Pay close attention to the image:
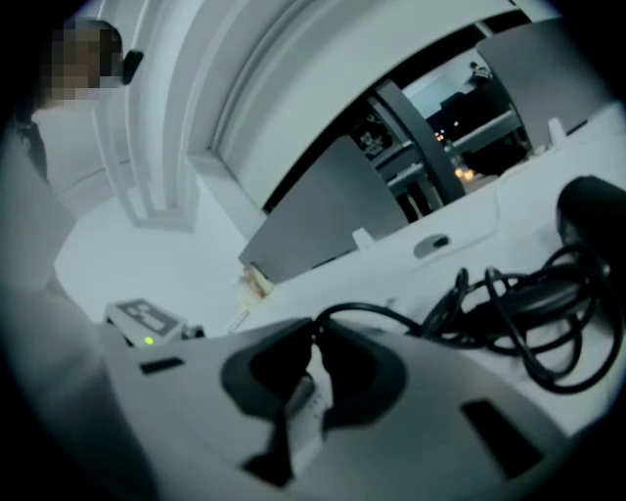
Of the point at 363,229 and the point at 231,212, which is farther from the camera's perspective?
the point at 231,212

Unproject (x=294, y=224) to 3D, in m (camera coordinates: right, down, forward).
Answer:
(-0.068, -0.074, 0.460)

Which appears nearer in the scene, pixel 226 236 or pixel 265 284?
pixel 265 284

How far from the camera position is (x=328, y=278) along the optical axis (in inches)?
15.77

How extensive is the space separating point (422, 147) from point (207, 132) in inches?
46.36

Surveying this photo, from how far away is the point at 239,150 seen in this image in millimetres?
751

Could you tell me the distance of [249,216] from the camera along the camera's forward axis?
34.56 inches

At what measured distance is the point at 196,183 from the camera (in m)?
0.797

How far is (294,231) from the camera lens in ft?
1.562

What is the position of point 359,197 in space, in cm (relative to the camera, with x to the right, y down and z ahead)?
(9.9, -11.7, 32.4)

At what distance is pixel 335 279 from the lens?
1.206ft

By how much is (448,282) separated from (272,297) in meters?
0.614

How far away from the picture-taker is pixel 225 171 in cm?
85.5

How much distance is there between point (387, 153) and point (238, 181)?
91.7cm

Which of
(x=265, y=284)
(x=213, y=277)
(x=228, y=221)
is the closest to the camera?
(x=265, y=284)

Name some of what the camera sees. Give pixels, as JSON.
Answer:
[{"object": "cord", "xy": [508, 293]}]

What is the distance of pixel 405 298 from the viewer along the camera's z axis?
0.174 m

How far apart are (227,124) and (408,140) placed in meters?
1.005
